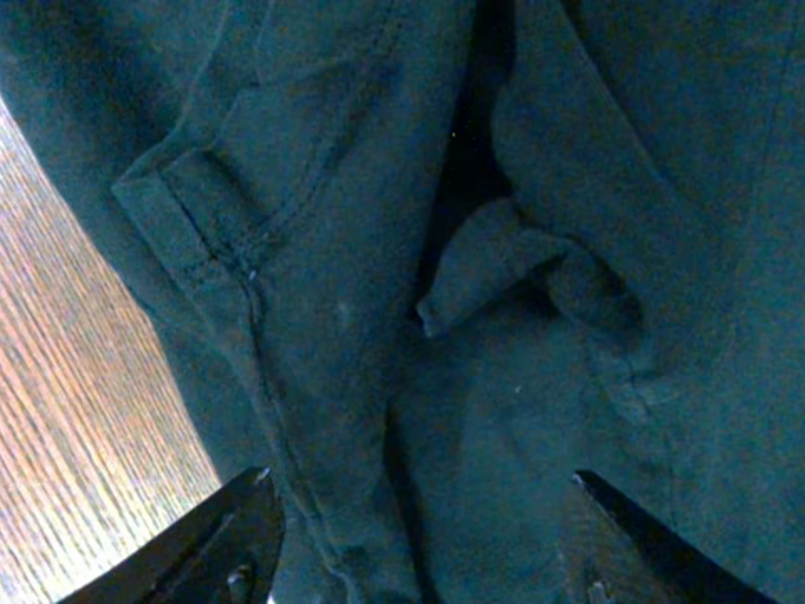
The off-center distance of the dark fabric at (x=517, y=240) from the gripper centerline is 2 centimeters to the right.
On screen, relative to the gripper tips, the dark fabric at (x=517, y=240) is higher.
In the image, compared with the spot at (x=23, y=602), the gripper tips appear higher.
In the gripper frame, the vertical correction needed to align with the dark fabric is 3 centimeters up.
